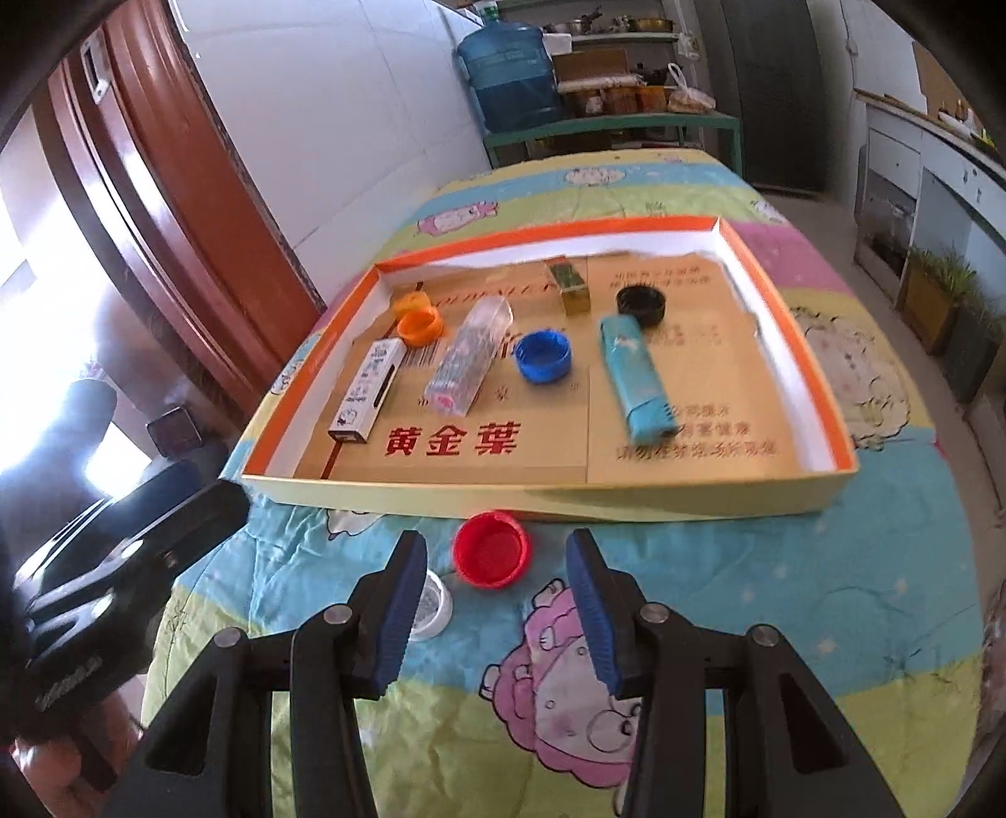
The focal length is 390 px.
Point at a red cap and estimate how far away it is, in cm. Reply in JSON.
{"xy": [492, 549], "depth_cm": 15.3}
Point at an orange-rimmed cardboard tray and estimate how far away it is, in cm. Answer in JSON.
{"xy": [692, 498], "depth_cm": 12.5}
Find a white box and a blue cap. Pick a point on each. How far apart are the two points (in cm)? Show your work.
White box: at (368, 391), depth ~ 22.6 cm
Blue cap: at (544, 357), depth ~ 21.0 cm
Offset in the image plane ~ 10.6 cm
Depth offset = 22.6 - 21.0 = 1.6 cm
Total distance = sqrt(offset in the image plane**2 + depth offset**2) = sqrt(10.6**2 + 1.6**2) = 10.7 cm
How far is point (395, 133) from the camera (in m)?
0.487
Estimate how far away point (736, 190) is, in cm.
33.2
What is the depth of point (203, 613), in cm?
17.4
